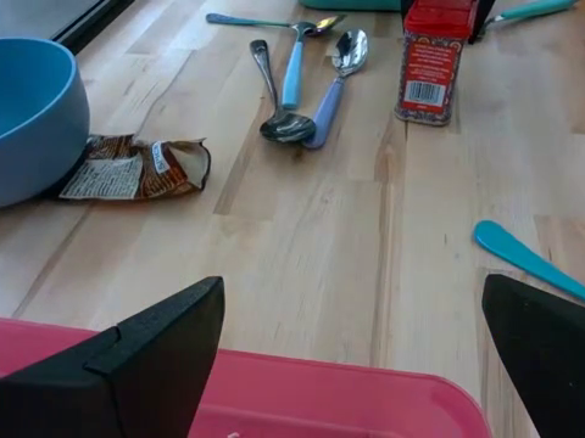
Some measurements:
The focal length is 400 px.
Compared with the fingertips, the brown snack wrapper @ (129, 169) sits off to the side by 6.1 inches left.
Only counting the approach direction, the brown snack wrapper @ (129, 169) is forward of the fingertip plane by 7.8 inches.
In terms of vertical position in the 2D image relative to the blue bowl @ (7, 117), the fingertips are further down.
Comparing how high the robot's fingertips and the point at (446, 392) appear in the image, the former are higher.
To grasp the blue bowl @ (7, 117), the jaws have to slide left.
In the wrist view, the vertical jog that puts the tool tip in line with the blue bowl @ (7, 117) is 1.1 inches up.
